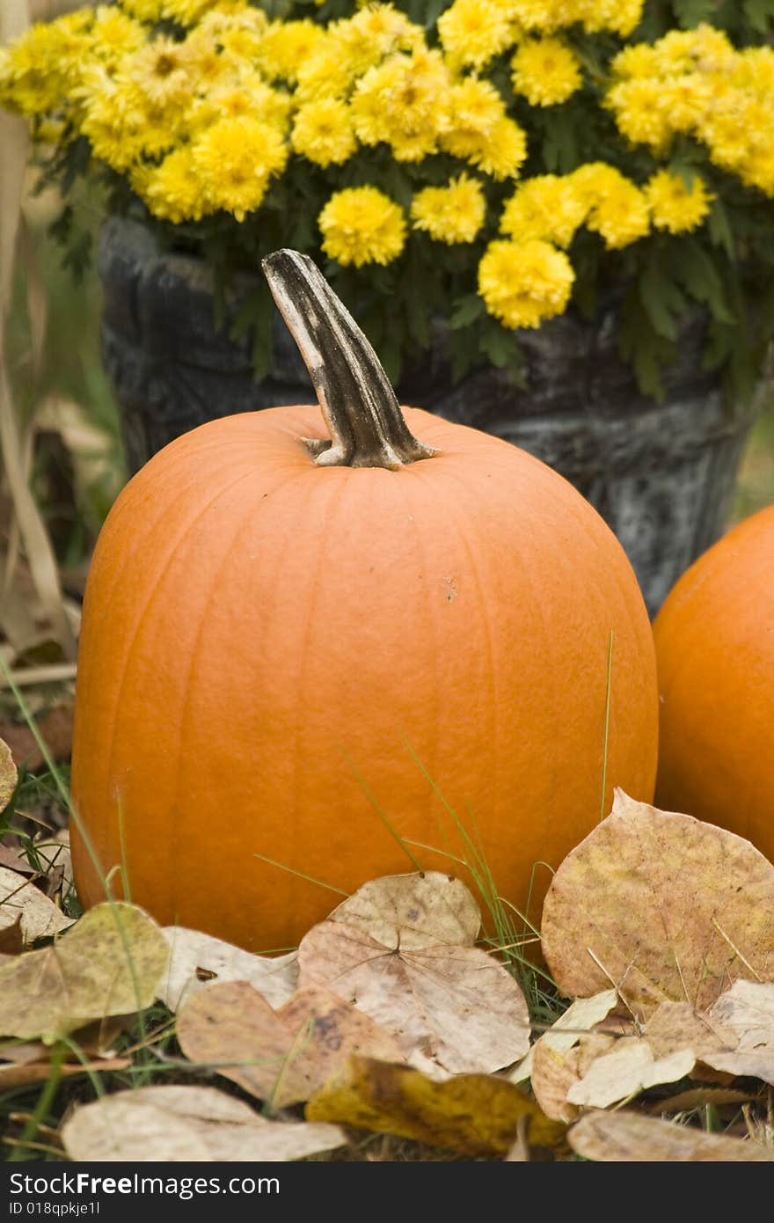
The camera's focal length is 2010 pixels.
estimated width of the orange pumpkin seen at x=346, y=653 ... 24.9 centimetres
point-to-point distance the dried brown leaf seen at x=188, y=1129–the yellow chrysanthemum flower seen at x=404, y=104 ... 54.8 centimetres
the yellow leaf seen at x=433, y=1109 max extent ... 9.1 centimetres
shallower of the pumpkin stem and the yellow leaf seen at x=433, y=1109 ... the yellow leaf
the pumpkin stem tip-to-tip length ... 10.9 centimetres
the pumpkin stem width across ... 3.1 centimetres
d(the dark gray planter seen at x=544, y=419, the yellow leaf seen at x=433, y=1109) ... 50.5 centimetres
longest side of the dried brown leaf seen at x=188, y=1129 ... 10.1 centimetres
